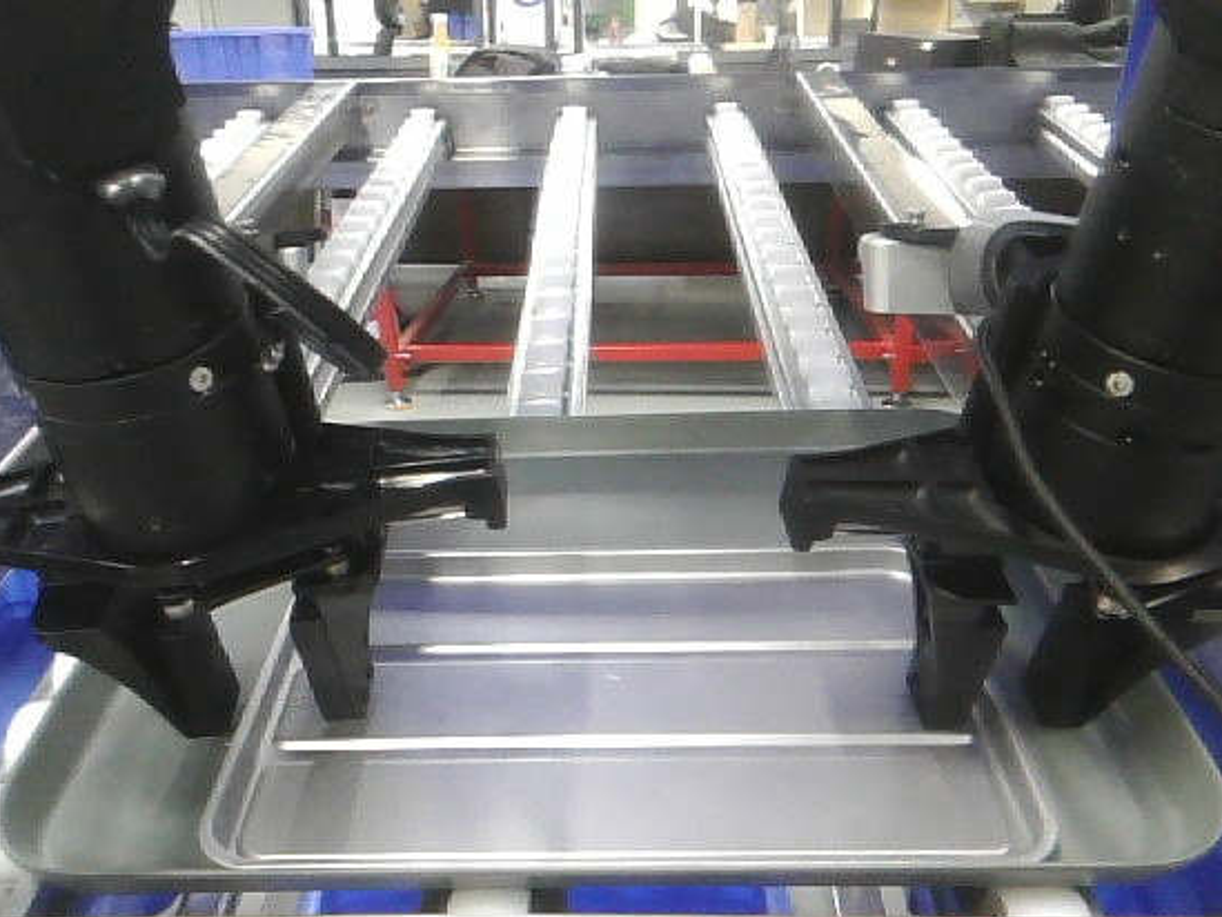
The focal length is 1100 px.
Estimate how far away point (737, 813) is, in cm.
31.7
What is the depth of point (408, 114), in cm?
109.8
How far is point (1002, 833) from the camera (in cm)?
30.8
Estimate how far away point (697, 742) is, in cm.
34.2
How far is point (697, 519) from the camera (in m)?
0.45
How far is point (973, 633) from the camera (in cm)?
31.5
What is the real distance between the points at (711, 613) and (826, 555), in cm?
5.2
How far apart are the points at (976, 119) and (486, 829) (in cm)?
102.3
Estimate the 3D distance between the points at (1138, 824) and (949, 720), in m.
0.06
